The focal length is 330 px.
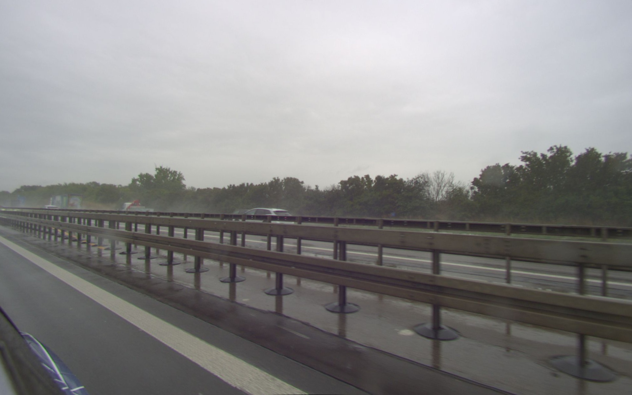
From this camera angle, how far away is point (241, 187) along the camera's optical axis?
48216mm

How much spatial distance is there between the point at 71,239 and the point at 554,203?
28461mm

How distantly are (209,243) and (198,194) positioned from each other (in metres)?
47.6

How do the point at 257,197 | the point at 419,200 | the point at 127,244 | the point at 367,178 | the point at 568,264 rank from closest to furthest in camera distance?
the point at 568,264 → the point at 127,244 → the point at 419,200 → the point at 367,178 → the point at 257,197

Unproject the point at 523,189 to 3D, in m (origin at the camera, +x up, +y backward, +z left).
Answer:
(0.53, -25.13, -16.23)

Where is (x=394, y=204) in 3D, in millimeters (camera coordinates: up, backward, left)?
(-702, -30797, -7814)

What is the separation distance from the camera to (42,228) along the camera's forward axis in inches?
699

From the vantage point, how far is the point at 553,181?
25620 millimetres

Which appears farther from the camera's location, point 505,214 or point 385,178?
point 385,178

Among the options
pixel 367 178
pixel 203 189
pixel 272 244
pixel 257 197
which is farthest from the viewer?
pixel 203 189

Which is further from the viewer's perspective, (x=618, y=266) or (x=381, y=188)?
(x=381, y=188)

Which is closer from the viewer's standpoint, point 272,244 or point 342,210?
point 272,244

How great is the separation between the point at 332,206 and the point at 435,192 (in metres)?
10.5

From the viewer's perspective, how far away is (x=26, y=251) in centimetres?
1033

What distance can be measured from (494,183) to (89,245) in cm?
2788

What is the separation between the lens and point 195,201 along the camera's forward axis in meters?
54.7

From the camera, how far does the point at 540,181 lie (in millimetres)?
24167

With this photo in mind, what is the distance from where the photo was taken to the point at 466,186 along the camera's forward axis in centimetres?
2858

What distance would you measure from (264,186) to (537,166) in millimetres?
29202

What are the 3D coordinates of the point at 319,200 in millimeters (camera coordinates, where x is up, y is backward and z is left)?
(-426, -36213, -942)

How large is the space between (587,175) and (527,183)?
11.7 ft

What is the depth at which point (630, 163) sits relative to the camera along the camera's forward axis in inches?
855

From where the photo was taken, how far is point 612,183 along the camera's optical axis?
21.8m
